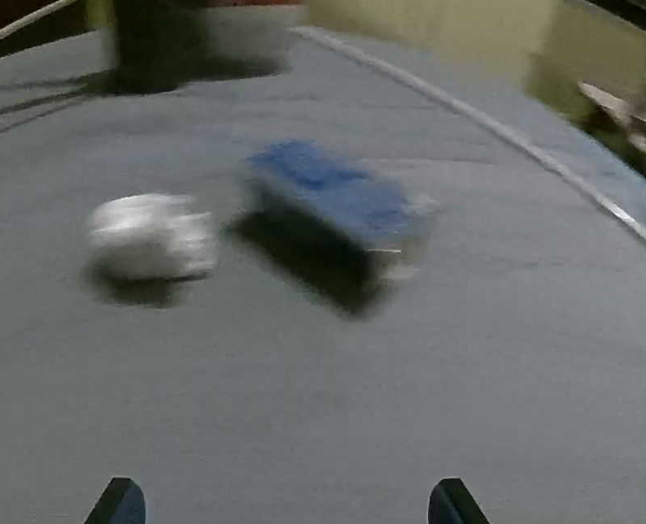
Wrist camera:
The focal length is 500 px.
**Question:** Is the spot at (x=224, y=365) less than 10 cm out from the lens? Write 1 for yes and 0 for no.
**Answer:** 0

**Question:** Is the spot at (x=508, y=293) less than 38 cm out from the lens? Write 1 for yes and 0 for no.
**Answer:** 1

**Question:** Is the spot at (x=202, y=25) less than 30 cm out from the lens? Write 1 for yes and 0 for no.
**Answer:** 0

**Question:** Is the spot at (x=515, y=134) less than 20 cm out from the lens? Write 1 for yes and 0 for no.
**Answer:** 0

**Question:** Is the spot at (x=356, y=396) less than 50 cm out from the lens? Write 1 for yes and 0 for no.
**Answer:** 1

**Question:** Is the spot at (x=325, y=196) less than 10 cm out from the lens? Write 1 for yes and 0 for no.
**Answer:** 0

